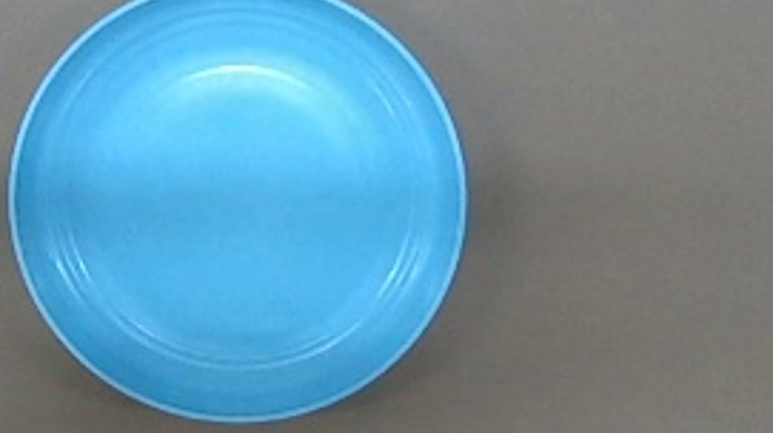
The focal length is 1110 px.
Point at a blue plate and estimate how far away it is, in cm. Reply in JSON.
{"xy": [238, 178], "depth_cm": 49.6}
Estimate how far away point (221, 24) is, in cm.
48.1
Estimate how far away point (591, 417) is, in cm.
52.6
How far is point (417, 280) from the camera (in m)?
0.493
